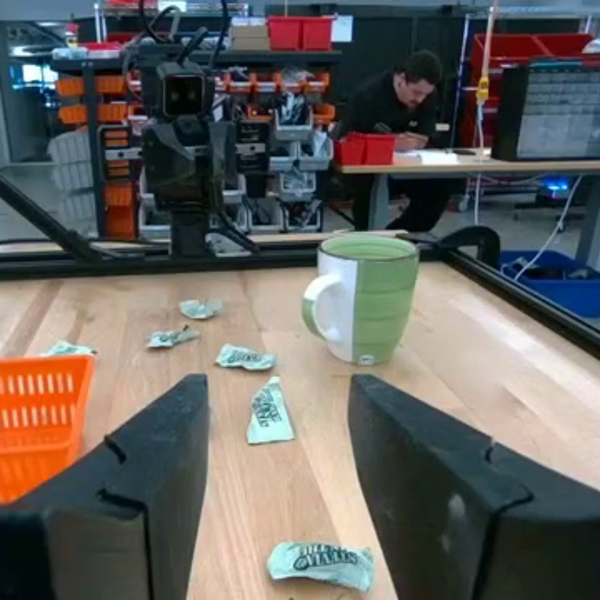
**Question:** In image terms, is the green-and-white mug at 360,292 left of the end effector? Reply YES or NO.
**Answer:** NO.

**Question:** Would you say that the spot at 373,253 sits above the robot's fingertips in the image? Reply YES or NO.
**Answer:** YES.

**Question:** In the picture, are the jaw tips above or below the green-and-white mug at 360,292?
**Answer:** Below.

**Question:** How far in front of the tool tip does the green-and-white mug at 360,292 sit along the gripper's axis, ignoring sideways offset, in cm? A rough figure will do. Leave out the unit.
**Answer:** 33

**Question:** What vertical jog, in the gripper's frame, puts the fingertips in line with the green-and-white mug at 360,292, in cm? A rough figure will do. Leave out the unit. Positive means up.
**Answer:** -9

